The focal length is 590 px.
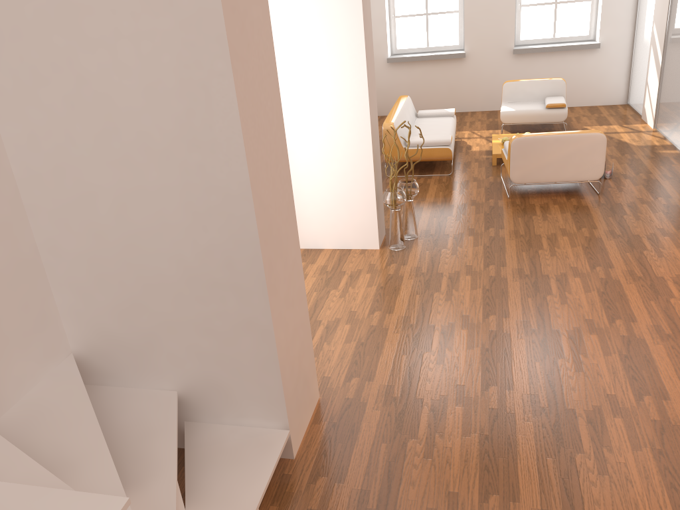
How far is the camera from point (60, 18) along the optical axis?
227cm

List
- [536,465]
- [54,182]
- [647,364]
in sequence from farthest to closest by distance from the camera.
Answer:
[647,364] > [536,465] > [54,182]

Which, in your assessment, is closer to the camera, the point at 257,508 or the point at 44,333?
the point at 257,508

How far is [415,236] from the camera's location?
5391 mm

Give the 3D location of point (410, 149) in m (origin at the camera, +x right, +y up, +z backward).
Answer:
(0.84, 1.26, -7.02)

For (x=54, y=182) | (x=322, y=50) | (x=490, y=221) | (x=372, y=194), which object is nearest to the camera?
(x=54, y=182)

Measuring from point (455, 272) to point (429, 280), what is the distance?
0.24m

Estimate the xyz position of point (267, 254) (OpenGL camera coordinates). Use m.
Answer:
(-0.32, 0.00, -2.58)

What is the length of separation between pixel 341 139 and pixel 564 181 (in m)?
2.49

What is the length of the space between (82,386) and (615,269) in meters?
3.78

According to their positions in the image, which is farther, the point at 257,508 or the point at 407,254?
the point at 407,254

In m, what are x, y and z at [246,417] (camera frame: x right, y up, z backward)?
(-0.47, -0.81, -2.93)

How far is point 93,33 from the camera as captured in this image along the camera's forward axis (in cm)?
227

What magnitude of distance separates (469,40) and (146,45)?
864cm

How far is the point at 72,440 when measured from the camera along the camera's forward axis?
2.39m

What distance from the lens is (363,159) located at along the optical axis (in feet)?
16.2

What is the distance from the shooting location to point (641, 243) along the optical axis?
16.0 ft

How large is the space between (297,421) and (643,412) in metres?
1.79

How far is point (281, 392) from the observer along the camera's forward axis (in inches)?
110

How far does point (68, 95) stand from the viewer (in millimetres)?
2403

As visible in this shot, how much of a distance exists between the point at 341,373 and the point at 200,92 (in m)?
1.98

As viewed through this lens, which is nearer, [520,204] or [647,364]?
[647,364]

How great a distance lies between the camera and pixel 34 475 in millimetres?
1955
